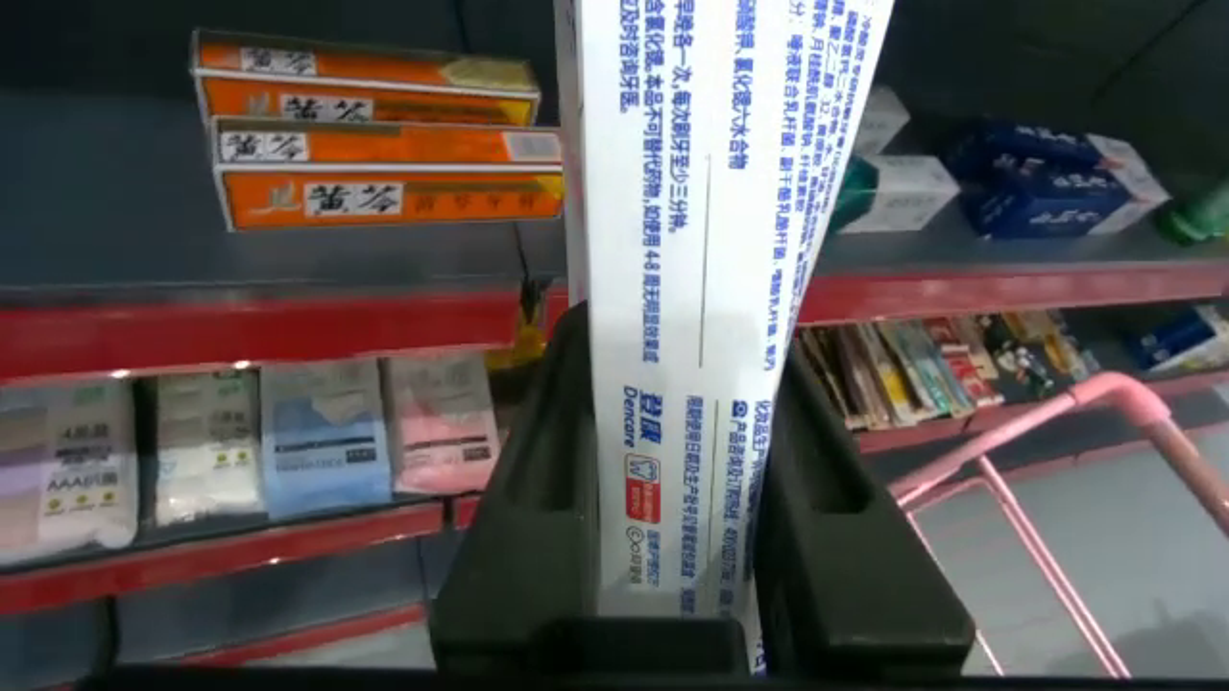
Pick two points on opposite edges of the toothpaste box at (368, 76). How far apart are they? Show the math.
Real size ≈ 18.9 cm
Endpoints: (194, 75), (532, 78)
Apparent size = sqrt((532 - 194)^2 + (78 - 75)^2) = 338 px
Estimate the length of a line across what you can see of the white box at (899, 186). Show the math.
Real size ≈ 6.1 cm
Endpoints: (899, 156), (899, 231)
Apparent size = 231 - 156 = 75 px
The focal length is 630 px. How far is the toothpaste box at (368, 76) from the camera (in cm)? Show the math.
Depth = focal length * real size / apparent size = 630 * 18.9 / 338 = 35.2 cm
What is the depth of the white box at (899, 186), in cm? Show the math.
Depth = focal length * real size / apparent size = 630 * 6.1 / 75 = 51.2 cm
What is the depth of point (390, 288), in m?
0.347
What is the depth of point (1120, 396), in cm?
62.5
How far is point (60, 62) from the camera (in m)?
0.362
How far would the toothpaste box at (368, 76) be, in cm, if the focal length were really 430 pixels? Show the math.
Depth = focal length * real size / apparent size = 430 * 18.9 / 338 = 24.0 cm
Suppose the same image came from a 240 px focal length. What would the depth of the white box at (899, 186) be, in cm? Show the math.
Depth = focal length * real size / apparent size = 240 * 6.1 / 75 = 19.5 cm
